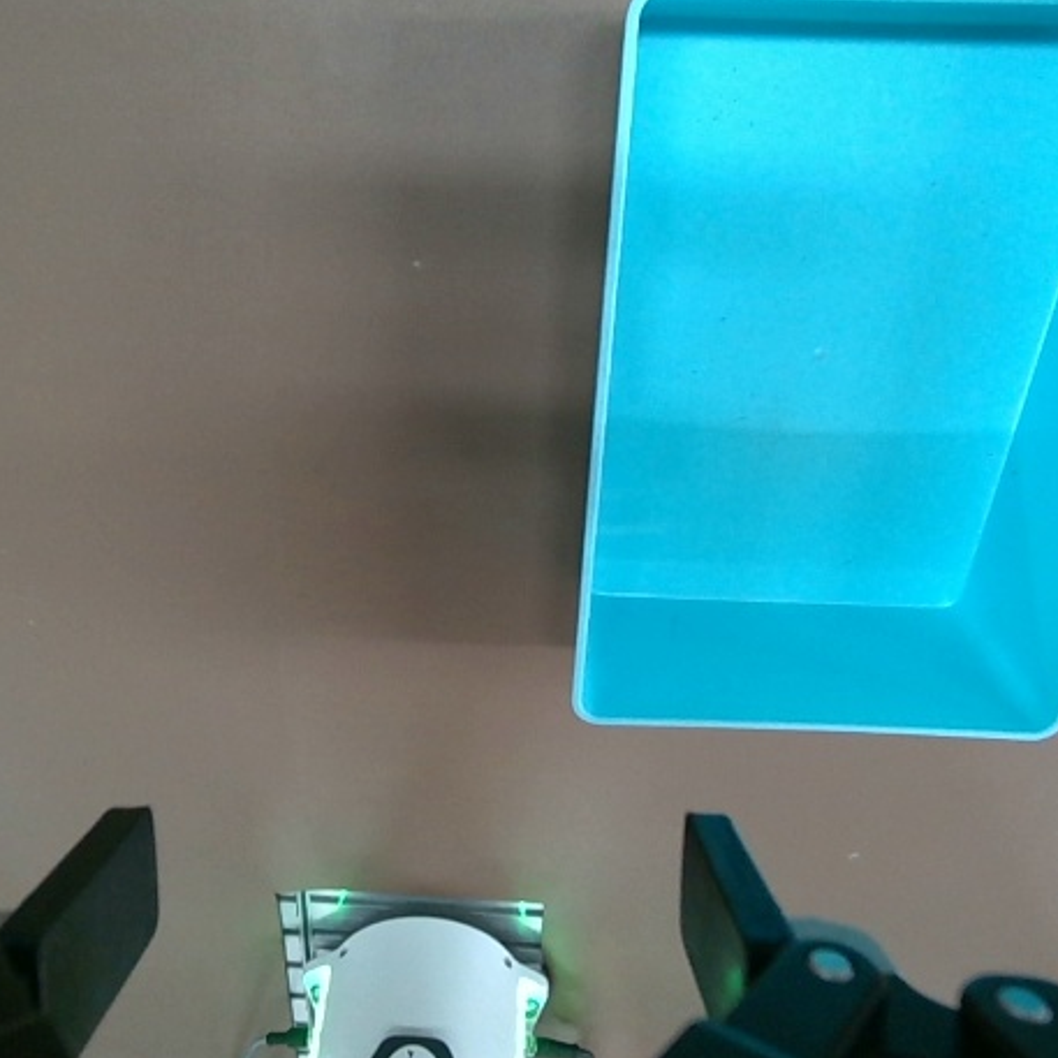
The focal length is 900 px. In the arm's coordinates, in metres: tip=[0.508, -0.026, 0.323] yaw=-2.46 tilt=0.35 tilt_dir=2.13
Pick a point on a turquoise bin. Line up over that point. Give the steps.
Turquoise bin: pixel (915, 269)
Where the gripper would land: (484, 343)
Error right in the image ≈ 0.209 m
Error up in the image ≈ 0.037 m
Image right, in the arm's axes = (cos(yaw), sin(yaw)) = (cos(-2.46), sin(-2.46)) = (-0.777, -0.630)
Image up, in the arm's axes = (-sin(yaw), cos(yaw)) = (0.630, -0.777)
Move = error right × image right + error up × image up = 0.209 × (-0.777, -0.630) + 0.037 × (0.630, -0.777) = (-0.139, -0.160) m
Target = tip + move = (0.508, -0.026) + (-0.139, -0.160) = (0.369, -0.186) m
Length of the move = √((-0.139)² + (-0.160)²) = 0.212 m
Lined up before moving (within 0.02 m)? 0.212 ≥ 0.02, so no
